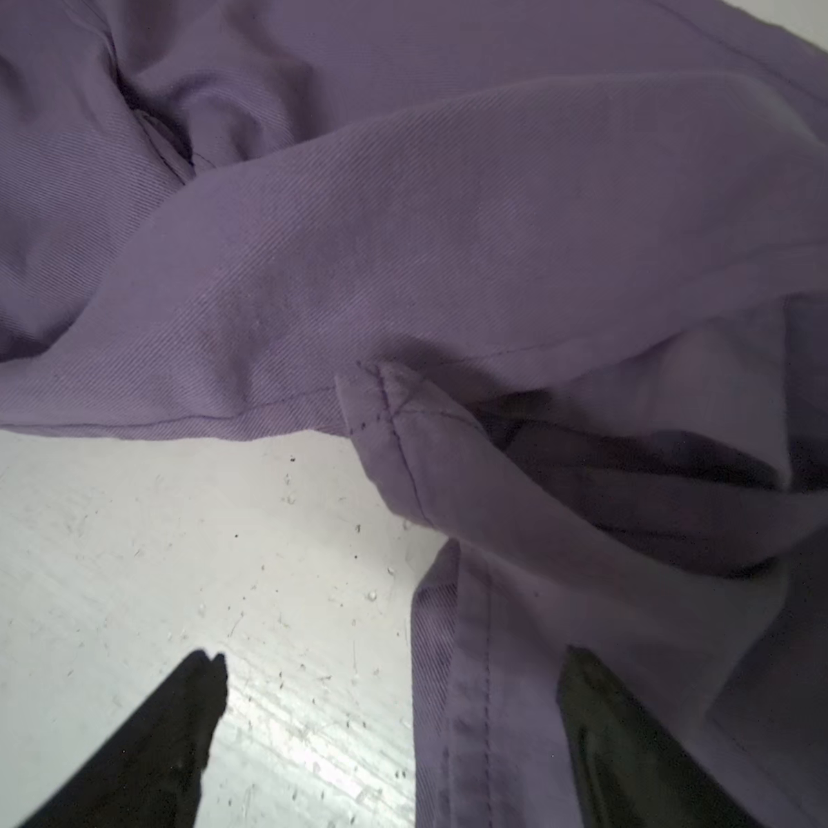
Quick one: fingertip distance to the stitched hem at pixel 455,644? 0.07 metres
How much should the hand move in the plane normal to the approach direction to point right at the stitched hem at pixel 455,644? 0.02 metres right and 0.05 metres down
